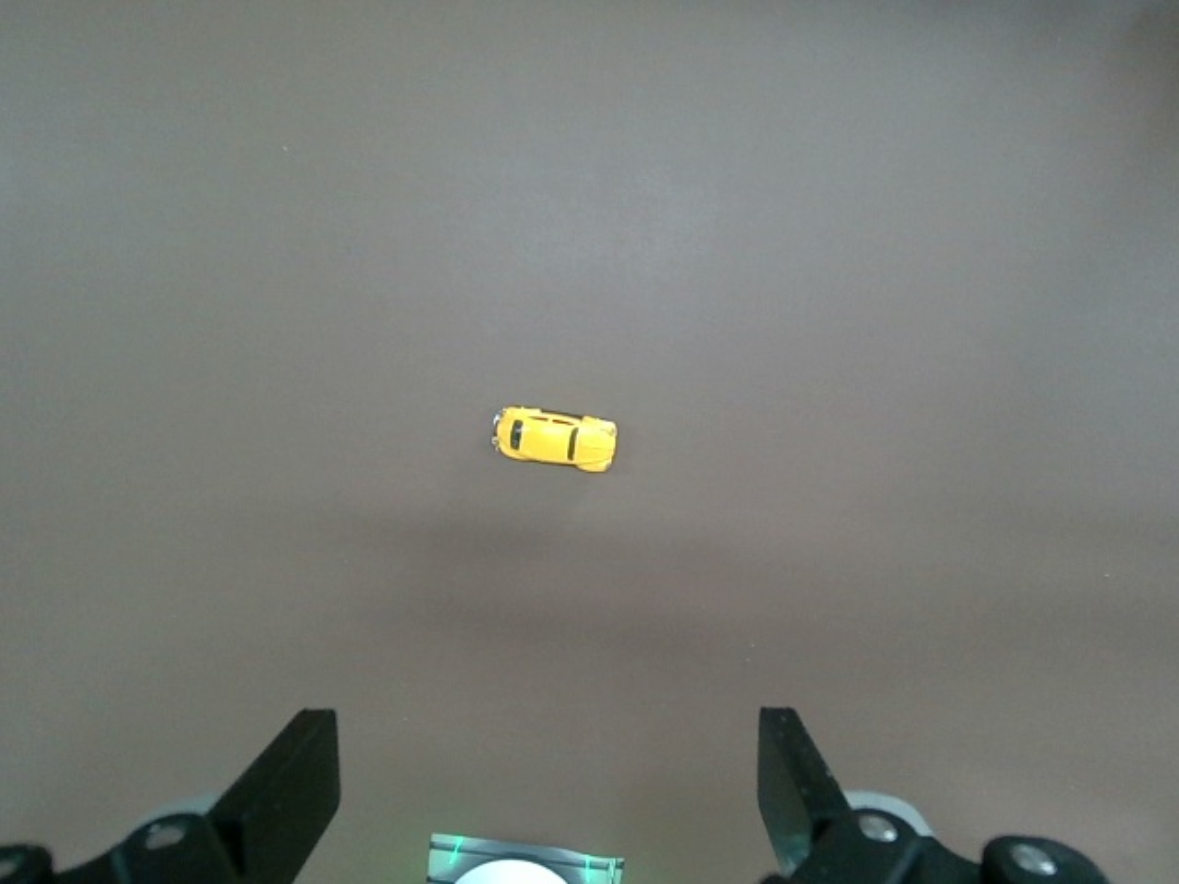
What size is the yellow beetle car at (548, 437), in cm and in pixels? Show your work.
Real size ≈ 10.8 cm
Edge pixels: (491, 428), (613, 448)
Size in the image = √((613 - 491)² + (448 - 428)²) = 124 px
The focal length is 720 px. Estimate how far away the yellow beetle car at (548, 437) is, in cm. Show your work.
Distance = focal length · real size / size in the image = 720 · 10.8 / 124 = 62.7 cm
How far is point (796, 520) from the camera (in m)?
0.661
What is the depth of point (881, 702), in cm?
68.7
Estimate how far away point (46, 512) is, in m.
0.665
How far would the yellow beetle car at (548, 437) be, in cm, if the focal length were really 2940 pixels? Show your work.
Distance = focal length · real size / size in the image = 2940 · 10.8 / 124 = 256.1 cm
